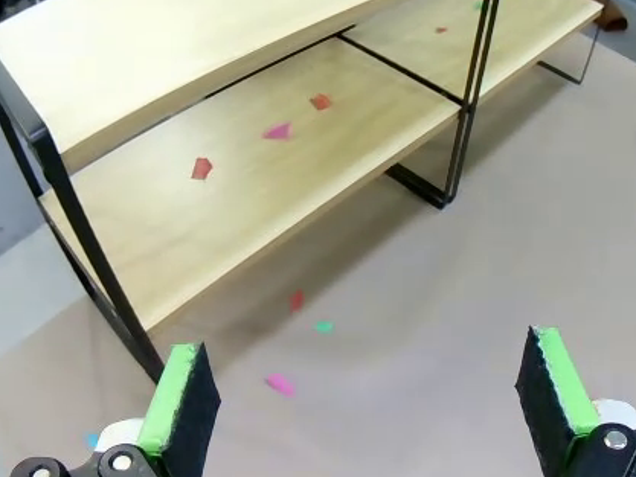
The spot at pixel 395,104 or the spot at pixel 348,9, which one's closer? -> Pretty sure it's the spot at pixel 348,9.
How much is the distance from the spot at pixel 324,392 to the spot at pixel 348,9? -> They're about 36.3 cm apart.
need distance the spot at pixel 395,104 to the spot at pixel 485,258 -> About 21.7 cm.
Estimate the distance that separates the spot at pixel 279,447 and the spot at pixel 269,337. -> The distance is about 12.2 cm.
